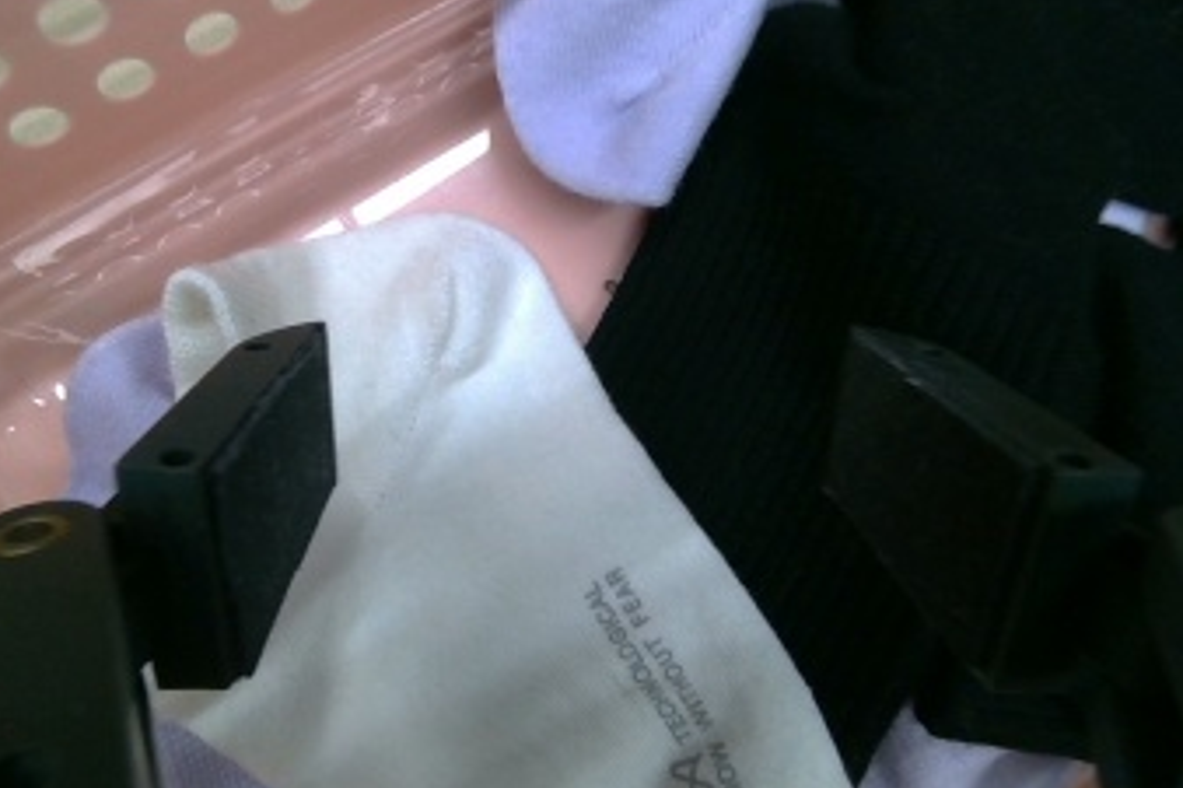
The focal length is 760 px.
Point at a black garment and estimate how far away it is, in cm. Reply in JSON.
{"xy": [904, 173], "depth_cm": 11.3}
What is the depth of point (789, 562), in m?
0.12
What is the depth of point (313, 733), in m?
0.11
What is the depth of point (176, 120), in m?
0.13
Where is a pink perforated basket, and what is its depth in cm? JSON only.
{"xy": [82, 120], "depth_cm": 11.9}
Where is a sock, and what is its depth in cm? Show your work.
Position in the image: (628, 29)
Edge pixels: (502, 80), (729, 80)
Size in pixels = 729 - 502 = 227 px
True size: about 3.8 cm
Distance = focal length * true size / size in pixels = 760 * 3.8 / 227 = 12.7 cm
